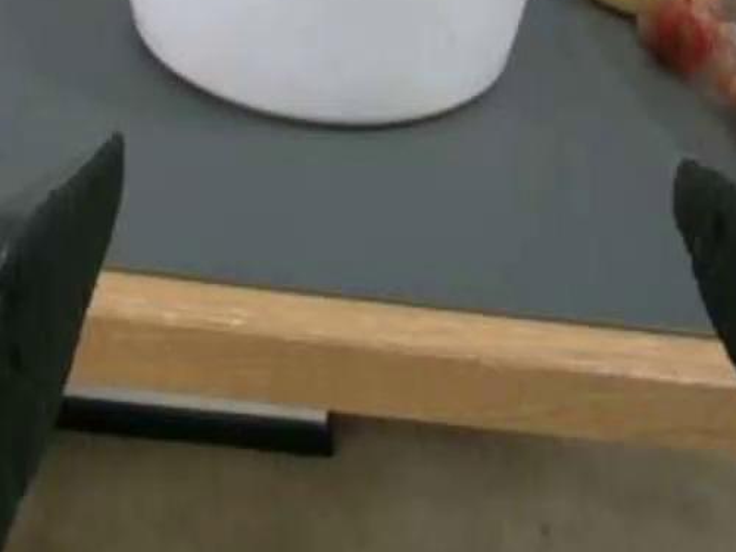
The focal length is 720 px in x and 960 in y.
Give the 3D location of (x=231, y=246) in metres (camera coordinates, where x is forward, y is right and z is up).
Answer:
(0.247, -0.047, 0.008)

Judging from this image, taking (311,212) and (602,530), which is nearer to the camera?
(311,212)

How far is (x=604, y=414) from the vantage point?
9.50 inches

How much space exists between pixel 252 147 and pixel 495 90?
12.5cm

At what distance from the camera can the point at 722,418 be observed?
0.240m

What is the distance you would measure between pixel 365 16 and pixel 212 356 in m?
0.113

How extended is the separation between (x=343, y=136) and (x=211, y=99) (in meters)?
0.060

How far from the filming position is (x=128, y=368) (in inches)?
9.30

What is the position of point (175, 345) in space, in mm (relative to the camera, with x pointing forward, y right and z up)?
(232, -62, -16)

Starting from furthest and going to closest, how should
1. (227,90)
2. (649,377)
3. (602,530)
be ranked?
(602,530), (227,90), (649,377)

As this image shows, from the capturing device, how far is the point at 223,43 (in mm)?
279

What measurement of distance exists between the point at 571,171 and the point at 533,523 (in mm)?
954

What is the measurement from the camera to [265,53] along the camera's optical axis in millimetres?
278

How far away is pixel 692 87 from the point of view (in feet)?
1.188

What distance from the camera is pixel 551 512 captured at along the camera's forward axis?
1196 mm

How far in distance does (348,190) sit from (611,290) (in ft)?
0.325

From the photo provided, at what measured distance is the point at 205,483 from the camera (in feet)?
3.837

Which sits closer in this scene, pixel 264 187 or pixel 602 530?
pixel 264 187

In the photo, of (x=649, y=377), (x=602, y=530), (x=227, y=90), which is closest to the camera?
(x=649, y=377)

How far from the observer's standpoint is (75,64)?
31.2 cm

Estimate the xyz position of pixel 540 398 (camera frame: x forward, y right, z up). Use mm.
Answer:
(239, 56, -29)

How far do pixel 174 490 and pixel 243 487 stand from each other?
110mm

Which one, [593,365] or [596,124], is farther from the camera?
[596,124]
